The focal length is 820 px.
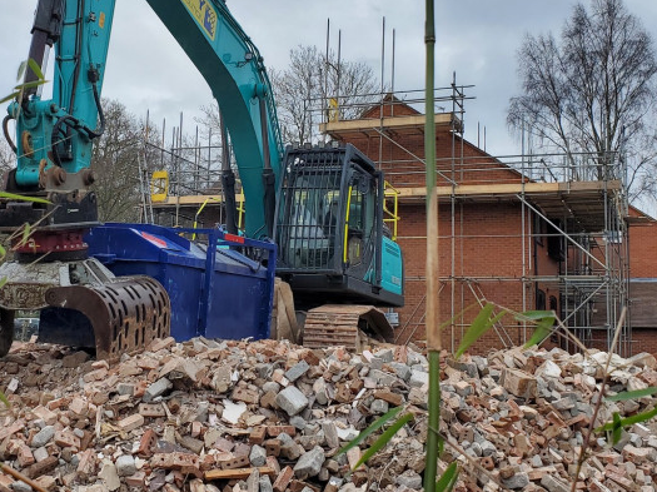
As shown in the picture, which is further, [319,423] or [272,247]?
[272,247]

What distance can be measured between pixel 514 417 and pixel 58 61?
15.5ft

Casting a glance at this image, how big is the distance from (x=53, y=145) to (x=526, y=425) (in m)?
4.24

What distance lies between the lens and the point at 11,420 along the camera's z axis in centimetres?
513

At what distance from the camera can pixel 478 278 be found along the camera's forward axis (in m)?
22.0

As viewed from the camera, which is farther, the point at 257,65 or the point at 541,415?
the point at 257,65

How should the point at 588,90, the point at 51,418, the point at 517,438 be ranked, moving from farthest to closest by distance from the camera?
1. the point at 588,90
2. the point at 517,438
3. the point at 51,418

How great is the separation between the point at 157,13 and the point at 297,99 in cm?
1870

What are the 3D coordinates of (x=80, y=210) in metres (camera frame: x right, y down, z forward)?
(-1.96, -0.28, 6.41)

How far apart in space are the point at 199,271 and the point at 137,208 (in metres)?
18.3

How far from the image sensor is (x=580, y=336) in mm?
23295

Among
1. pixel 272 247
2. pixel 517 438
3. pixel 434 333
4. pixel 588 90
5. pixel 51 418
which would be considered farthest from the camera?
pixel 588 90

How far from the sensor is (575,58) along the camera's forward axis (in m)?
30.2

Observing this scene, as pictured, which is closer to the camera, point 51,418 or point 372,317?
point 51,418

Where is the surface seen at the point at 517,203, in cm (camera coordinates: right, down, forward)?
(506, -117, 2220)

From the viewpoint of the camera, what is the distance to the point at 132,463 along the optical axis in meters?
4.74

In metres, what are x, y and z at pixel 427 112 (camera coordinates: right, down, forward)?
(0.12, -0.17, 1.02)

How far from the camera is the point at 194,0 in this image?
362 inches

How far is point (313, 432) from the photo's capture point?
5472 millimetres

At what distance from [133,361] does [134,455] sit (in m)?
1.09

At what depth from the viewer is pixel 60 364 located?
6.49 metres

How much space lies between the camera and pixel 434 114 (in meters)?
1.01

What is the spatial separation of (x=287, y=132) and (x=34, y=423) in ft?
73.4
